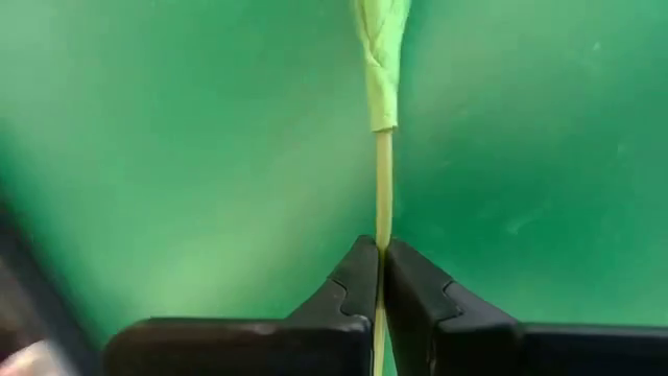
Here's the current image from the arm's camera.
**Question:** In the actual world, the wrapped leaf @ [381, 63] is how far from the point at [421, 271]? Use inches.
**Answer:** 2.1 inches

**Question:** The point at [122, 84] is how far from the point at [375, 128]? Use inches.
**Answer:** 3.8 inches

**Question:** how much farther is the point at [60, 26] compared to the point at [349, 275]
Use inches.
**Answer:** 2.0 inches

